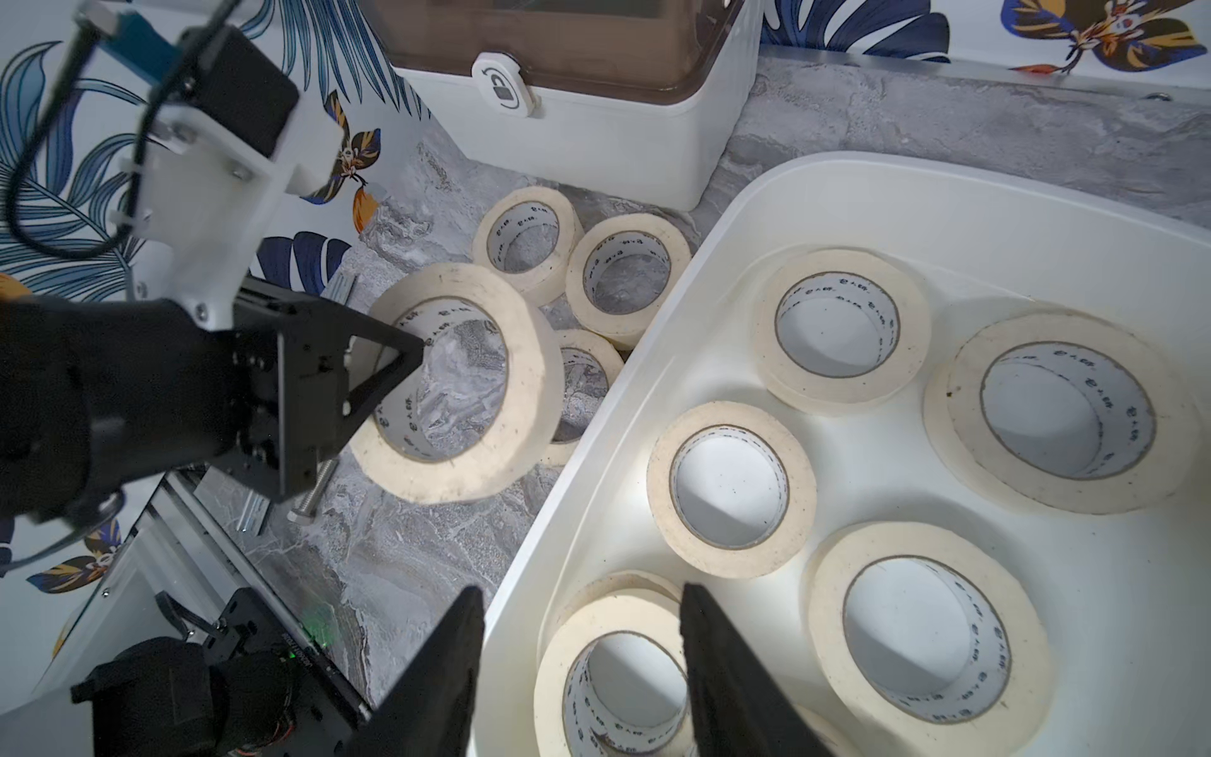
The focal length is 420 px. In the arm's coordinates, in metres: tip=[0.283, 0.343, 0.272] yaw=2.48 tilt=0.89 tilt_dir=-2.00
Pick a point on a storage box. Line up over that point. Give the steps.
Storage box: at (982, 197)
Spot straight below the gripper: (678, 574)
Offset right in the image: about 0.214 m
Offset up in the image: about 0.212 m
Image right, in the arm's axes = (cos(yaw), sin(yaw)) = (cos(2.48), sin(2.48)) = (-0.789, 0.614)
Image up, in the arm's axes = (-sin(yaw), cos(yaw)) = (-0.614, -0.789)
Move = offset right * image right + offset up * image up = 0.214 * (-0.789, 0.614) + 0.212 * (-0.614, -0.789) = (-0.299, -0.036) m
New position = tip + move = (0.283, 0.343) + (-0.299, -0.036) = (-0.016, 0.307) m
Distance to move = sqrt((-0.299)^2 + (-0.036)^2) = 0.301 m
Lined up before moving (within 0.02 m)? 0.301 >= 0.02, so no
